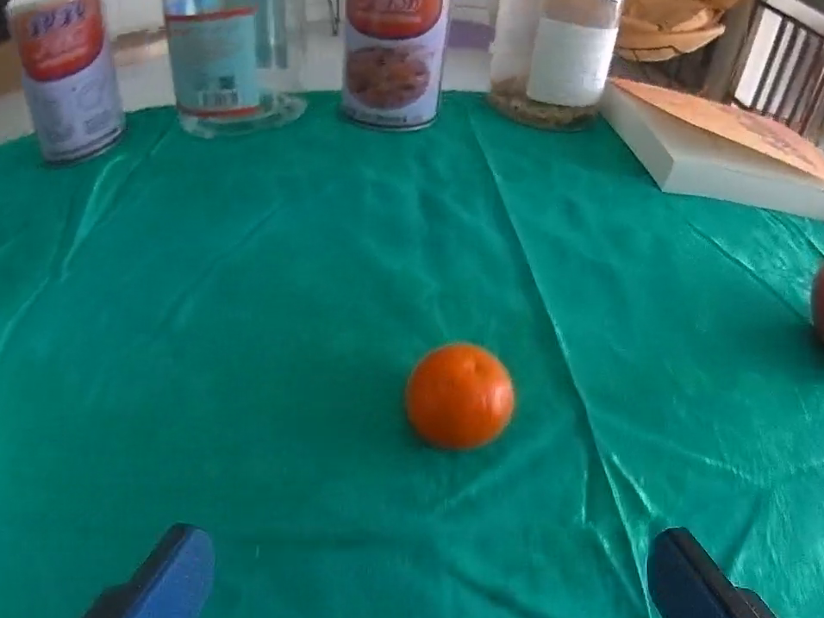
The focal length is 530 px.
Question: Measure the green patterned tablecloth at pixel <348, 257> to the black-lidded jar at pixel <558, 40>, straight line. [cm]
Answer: Approx. 20.7 cm

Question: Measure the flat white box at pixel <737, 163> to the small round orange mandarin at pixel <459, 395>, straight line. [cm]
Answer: Approx. 27.5 cm

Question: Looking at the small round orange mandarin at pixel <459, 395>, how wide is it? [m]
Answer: Approx. 0.034 m

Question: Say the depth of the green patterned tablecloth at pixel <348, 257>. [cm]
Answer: Approx. 22.4 cm

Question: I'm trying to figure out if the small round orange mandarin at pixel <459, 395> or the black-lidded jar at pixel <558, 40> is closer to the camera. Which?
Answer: The small round orange mandarin

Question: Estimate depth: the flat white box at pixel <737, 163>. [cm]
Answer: Approx. 28.6 cm

